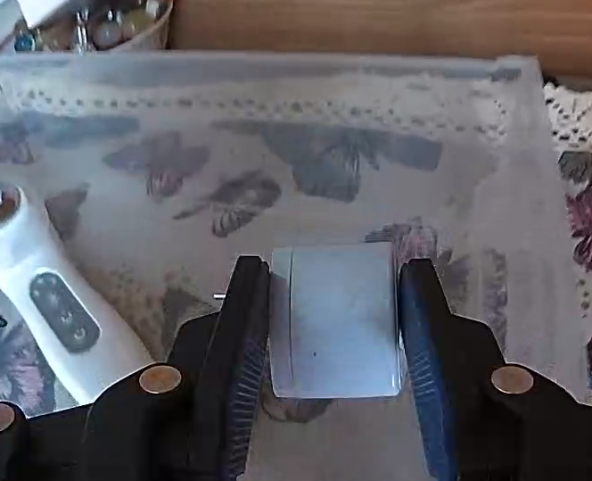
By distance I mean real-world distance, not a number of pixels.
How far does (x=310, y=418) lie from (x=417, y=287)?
0.312 ft

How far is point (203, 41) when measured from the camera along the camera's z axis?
363mm

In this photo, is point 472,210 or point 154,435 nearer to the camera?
point 154,435

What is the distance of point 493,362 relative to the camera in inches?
3.34

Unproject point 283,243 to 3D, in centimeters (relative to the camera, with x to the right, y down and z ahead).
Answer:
(-0.5, 0.1, 23.3)

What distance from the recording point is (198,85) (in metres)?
0.29

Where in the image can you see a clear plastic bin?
(522, 122)

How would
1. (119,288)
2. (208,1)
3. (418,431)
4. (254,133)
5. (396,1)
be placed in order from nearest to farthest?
(418,431) → (119,288) → (254,133) → (396,1) → (208,1)

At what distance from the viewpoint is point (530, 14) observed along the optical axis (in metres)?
0.29

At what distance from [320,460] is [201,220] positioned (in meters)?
0.12

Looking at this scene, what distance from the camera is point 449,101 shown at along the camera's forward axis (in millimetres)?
264

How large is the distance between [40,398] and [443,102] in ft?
0.75

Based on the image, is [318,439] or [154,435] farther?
[318,439]

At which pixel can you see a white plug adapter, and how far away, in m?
(334, 318), 0.109 m

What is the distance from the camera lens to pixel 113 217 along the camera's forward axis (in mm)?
255

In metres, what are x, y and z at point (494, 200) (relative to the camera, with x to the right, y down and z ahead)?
(0.088, -0.016, 0.234)

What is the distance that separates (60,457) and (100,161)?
235 millimetres

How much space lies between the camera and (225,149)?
277 mm

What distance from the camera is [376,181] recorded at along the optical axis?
9.89 inches
